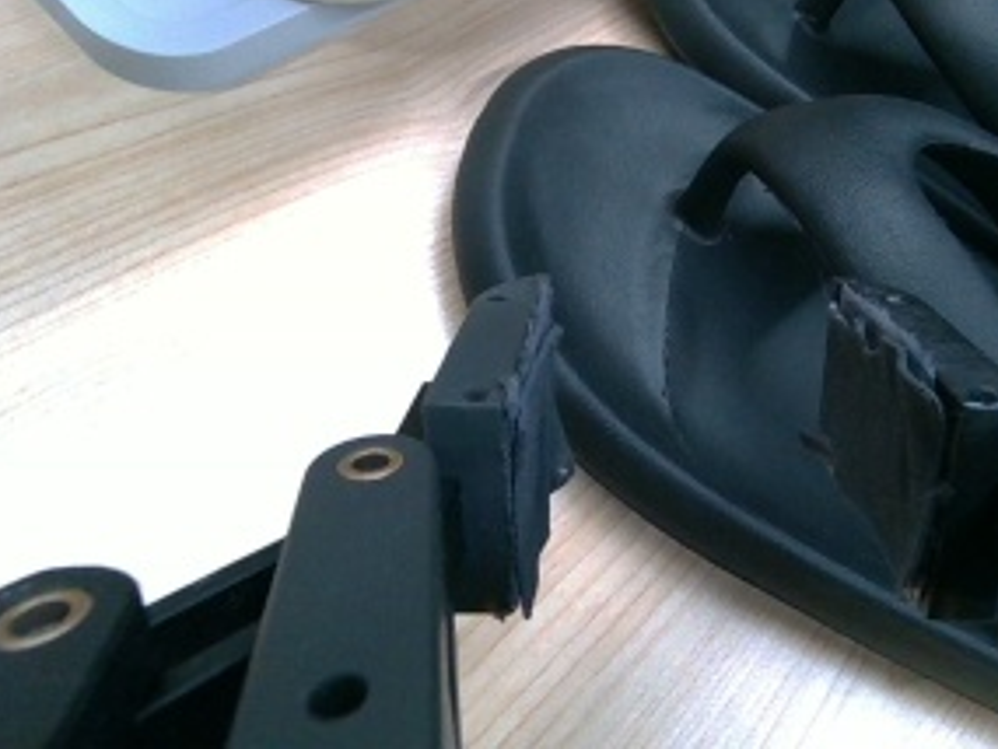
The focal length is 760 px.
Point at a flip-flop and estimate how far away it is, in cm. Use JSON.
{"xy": [691, 267], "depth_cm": 18.0}
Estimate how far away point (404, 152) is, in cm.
18.7
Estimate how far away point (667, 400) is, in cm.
16.5
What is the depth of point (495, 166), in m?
0.17
